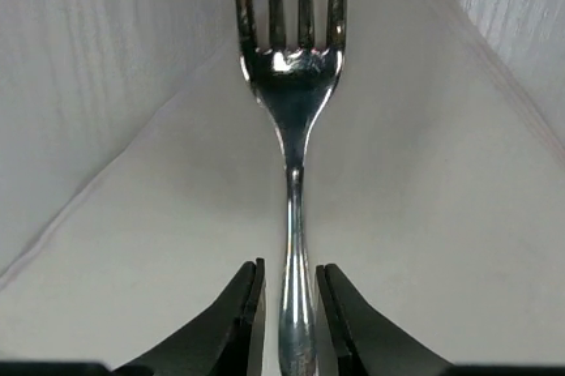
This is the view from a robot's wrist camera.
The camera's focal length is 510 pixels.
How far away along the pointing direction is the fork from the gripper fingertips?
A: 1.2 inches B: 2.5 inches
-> A
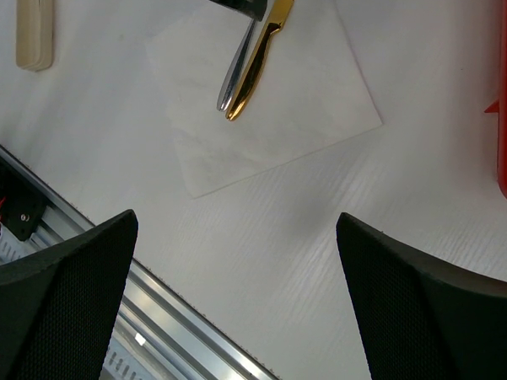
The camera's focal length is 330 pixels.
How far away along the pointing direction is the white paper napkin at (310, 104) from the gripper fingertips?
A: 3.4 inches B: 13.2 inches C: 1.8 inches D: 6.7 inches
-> D
